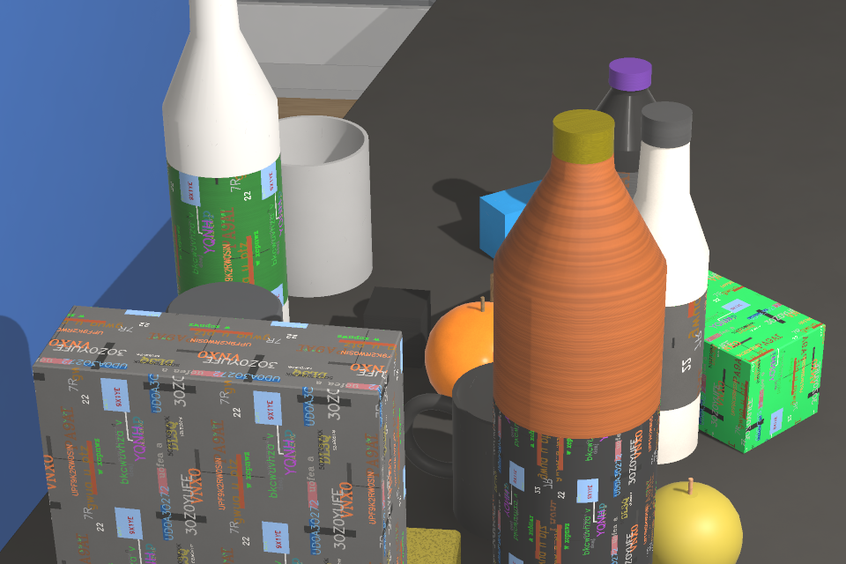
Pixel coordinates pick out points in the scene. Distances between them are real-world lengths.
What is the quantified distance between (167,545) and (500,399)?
18.5cm

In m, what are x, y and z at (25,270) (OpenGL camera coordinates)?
(-0.393, 0.011, -1.955)

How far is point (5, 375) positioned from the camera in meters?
1.94

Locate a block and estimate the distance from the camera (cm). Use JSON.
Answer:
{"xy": [403, 317], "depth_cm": 134.4}

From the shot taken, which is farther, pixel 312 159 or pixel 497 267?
pixel 312 159

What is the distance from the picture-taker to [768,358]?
1241 millimetres

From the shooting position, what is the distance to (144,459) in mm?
974

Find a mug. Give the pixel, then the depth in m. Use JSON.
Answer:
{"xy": [325, 204], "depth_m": 1.418}

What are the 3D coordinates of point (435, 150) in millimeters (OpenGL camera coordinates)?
(11, 112, -1673)

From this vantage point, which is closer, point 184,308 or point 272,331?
point 272,331

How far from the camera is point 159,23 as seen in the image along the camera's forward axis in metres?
2.20

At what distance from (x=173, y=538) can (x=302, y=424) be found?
0.10 meters

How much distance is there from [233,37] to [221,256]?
0.486 ft

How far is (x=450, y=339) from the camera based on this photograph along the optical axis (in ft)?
4.19

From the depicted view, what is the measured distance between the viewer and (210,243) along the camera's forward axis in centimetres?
131.0

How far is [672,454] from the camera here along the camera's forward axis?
1.25 m

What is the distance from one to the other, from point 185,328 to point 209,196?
0.32 meters

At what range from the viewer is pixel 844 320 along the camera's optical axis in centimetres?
141.1

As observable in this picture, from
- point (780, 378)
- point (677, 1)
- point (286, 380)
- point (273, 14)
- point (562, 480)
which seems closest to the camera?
point (286, 380)
